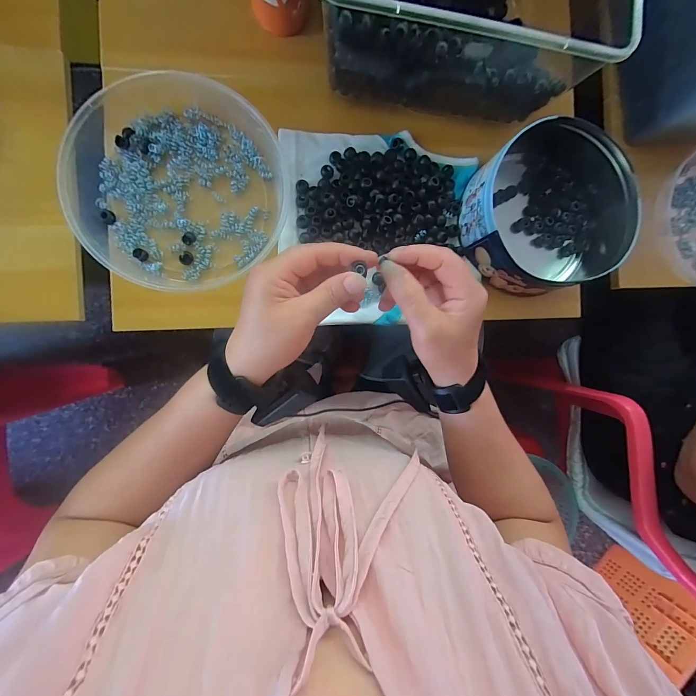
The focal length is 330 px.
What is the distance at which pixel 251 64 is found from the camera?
42.0cm

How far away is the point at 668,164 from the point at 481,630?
668 mm

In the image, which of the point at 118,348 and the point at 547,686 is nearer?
the point at 547,686

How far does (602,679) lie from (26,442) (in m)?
1.096

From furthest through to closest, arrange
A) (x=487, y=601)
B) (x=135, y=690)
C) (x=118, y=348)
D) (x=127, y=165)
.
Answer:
1. (x=118, y=348)
2. (x=127, y=165)
3. (x=487, y=601)
4. (x=135, y=690)

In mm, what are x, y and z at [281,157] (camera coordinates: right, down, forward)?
(-79, -228, 396)

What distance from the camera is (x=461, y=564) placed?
0.227 m

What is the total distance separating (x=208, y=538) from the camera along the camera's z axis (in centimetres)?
21.6

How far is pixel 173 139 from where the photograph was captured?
37.8cm

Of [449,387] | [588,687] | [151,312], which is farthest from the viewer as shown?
[151,312]

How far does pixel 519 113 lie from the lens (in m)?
0.404

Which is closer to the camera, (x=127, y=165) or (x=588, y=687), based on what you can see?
(x=588, y=687)

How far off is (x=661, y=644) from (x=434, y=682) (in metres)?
1.059

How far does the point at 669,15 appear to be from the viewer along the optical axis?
41.2 cm

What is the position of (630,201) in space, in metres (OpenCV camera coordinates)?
(0.334, -0.174, 0.393)

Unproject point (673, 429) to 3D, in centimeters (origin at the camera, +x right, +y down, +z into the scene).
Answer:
(50.6, 12.6, 51.6)

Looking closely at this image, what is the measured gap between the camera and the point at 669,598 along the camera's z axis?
0.808 meters

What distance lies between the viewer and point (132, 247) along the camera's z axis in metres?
0.375

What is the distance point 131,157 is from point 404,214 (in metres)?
0.317

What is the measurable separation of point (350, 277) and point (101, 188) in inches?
12.69

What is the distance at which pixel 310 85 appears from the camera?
43.1cm

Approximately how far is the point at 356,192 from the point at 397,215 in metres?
0.057

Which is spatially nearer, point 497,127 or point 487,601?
point 487,601
